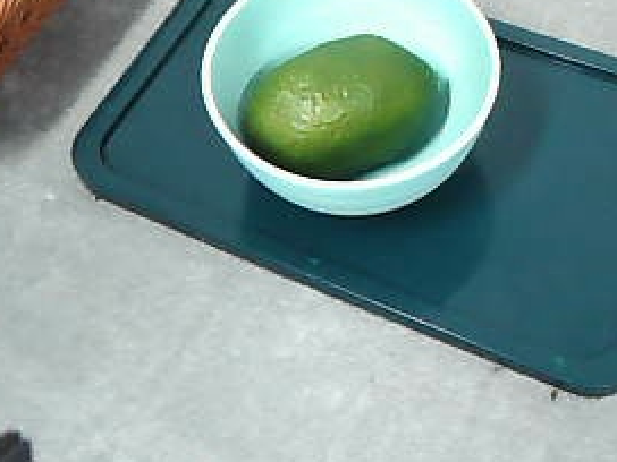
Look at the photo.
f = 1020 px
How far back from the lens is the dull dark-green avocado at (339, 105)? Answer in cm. 41.3 cm.
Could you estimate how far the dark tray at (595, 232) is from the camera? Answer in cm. 42.8 cm.
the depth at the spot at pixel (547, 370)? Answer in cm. 39.3 cm.
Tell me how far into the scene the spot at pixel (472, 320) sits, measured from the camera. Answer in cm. 41.1 cm.
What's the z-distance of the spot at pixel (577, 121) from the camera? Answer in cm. 46.0 cm.
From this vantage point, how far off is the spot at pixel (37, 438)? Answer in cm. 41.0 cm.
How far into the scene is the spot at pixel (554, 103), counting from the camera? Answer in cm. 46.7 cm.
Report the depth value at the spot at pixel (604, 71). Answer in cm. 46.8 cm.
